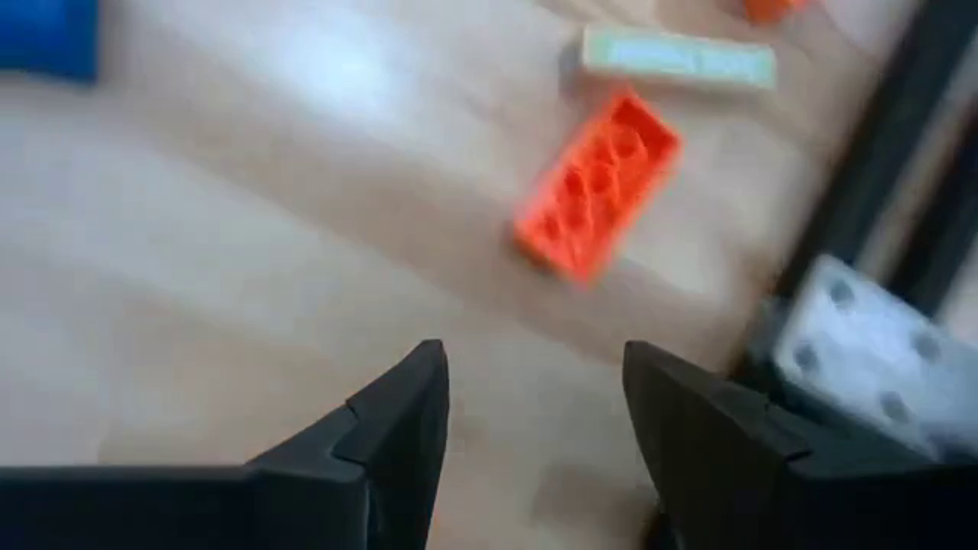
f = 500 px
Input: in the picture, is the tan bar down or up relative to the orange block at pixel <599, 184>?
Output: up
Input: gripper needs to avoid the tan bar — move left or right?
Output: left
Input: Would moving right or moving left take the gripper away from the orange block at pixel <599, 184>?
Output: left
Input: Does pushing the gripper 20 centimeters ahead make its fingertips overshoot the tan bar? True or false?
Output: true
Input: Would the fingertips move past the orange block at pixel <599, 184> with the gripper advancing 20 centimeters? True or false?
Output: true
